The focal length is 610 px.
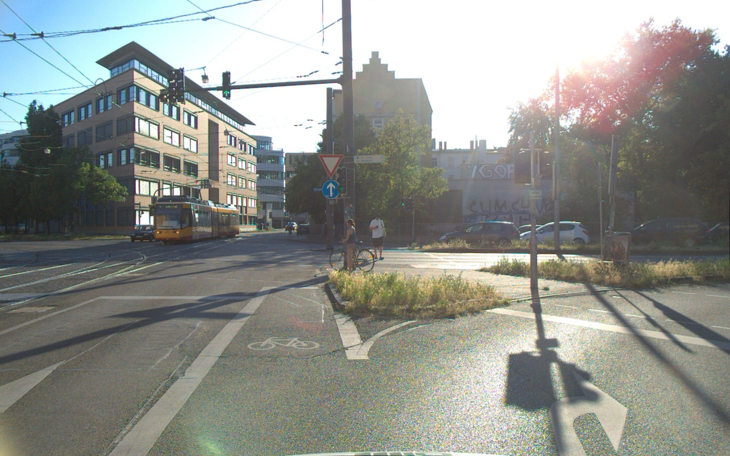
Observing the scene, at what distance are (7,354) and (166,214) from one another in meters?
39.5

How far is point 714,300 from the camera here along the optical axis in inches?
476

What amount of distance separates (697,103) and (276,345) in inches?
2106

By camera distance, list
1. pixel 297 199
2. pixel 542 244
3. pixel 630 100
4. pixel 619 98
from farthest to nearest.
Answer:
pixel 619 98 → pixel 630 100 → pixel 297 199 → pixel 542 244

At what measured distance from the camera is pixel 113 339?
7.46 m

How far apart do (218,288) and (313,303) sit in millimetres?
3351

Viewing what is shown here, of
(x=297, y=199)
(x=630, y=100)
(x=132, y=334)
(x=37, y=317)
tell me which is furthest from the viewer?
(x=630, y=100)

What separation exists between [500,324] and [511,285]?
5356 mm

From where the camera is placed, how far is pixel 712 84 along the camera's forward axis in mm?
52461

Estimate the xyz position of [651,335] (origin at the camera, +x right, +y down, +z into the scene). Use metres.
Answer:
(3.82, 1.44, 8.35)

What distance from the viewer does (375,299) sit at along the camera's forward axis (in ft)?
35.5

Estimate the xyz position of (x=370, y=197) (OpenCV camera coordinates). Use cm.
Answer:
(0, -192, 4663)

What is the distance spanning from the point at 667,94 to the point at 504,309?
188 ft

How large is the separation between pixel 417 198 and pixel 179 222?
18047mm

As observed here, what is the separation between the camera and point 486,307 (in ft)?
35.9

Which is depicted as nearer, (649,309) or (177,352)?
(177,352)

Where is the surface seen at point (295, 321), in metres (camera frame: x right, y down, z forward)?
(-1.11, 1.37, 9.07)

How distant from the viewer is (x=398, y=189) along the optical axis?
45.7m

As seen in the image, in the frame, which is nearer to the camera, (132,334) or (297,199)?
(132,334)

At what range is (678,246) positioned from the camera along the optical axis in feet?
85.4

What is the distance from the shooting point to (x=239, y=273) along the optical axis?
18299 millimetres

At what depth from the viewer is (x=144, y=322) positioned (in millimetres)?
8788
